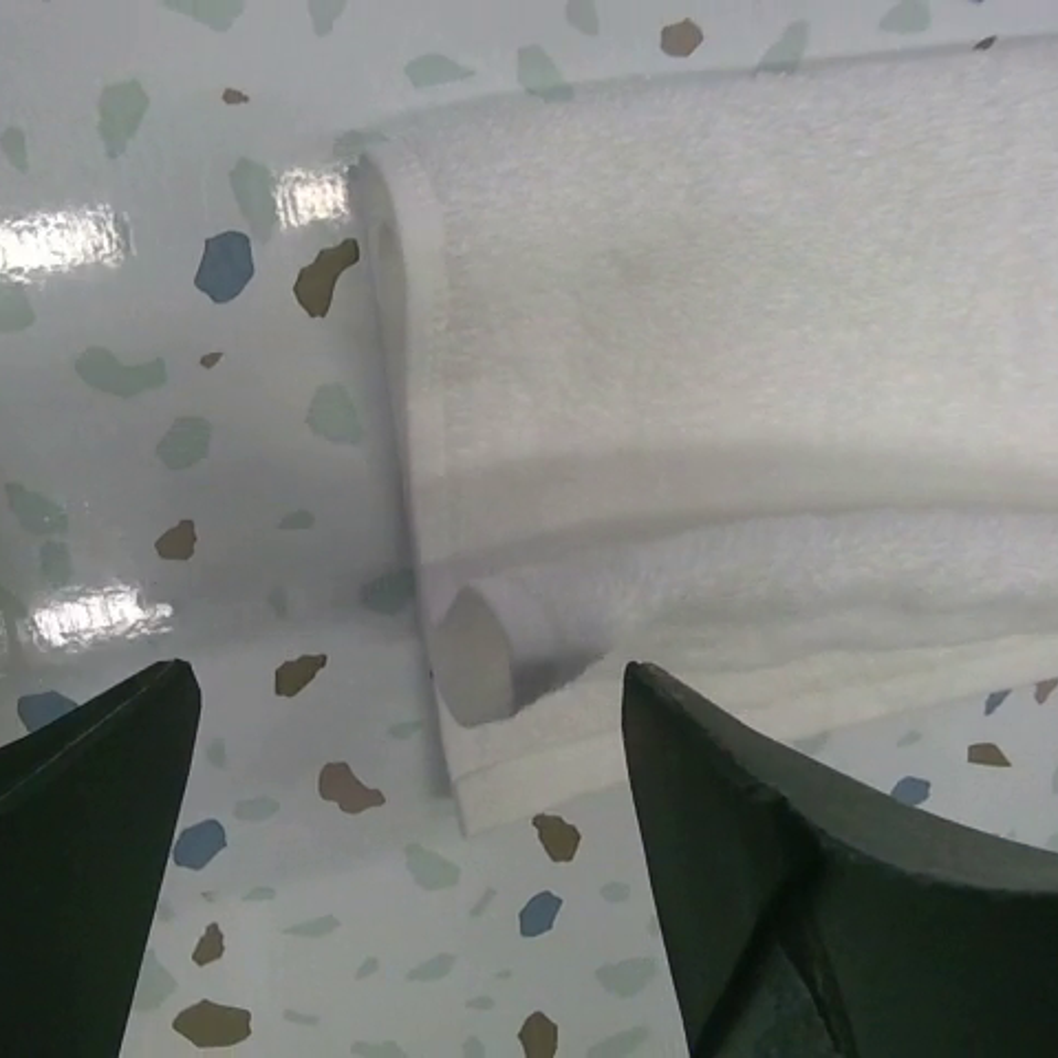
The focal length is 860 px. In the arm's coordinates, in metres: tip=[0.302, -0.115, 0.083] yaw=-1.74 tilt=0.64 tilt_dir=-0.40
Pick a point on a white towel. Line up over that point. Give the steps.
White towel: at (726, 307)
Going straight down, the gripper lands at: (368, 575)
Gap right in the picture: about 0.086 m
Gap up in the picture: about 0.065 m
Picture right, in the arm's axes = (cos(yaw), sin(yaw)) = (cos(-1.74), sin(-1.74)) = (-0.168, -0.986)
Picture up, in the arm's axes = (-sin(yaw), cos(yaw)) = (0.986, -0.168)
Move = gap right * picture right + gap up * picture up = 0.086 * (-0.168, -0.986) + 0.065 * (0.986, -0.168) = (0.050, -0.096) m
New position = tip + move = (0.302, -0.115) + (0.050, -0.096) = (0.352, -0.211) m
Distance to move = sqrt(0.050^2 + (-0.096)^2) = 0.108 m
Lined up to begin with (within 0.02 m)? 0.108 >= 0.02, so no
